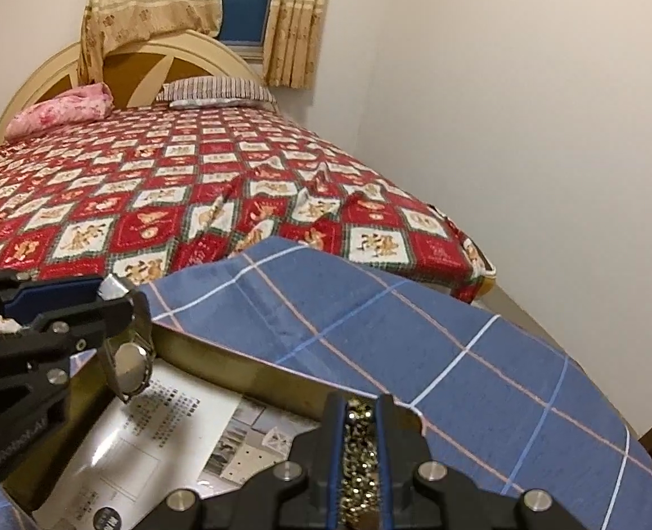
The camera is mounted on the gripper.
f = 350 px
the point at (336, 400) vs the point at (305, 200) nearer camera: the point at (336, 400)
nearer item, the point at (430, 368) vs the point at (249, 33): the point at (430, 368)
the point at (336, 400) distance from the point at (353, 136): 250.5 cm
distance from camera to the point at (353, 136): 240.0 cm
